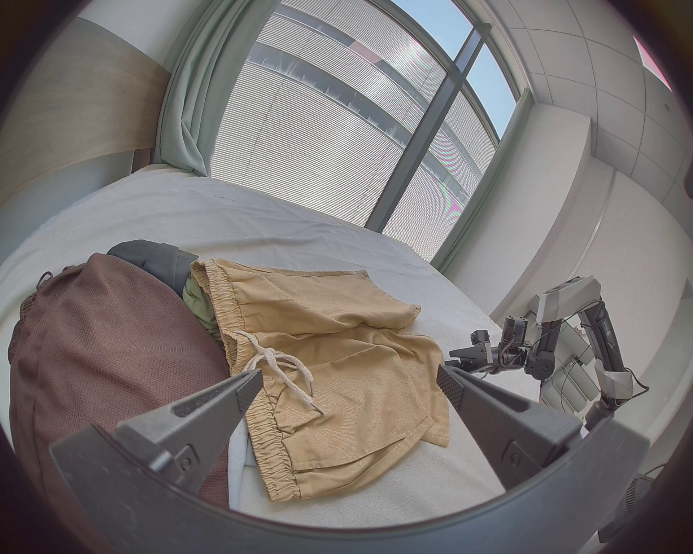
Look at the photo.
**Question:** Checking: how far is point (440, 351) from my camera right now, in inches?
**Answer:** 14.8 in.

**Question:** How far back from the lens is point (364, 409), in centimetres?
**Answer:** 21.6 cm.

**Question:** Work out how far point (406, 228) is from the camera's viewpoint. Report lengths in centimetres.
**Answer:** 165.9 cm.

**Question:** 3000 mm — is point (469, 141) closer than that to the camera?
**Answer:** Yes.

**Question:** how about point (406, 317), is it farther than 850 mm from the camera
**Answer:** No.

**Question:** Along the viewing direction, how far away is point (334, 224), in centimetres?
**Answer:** 103.8 cm.

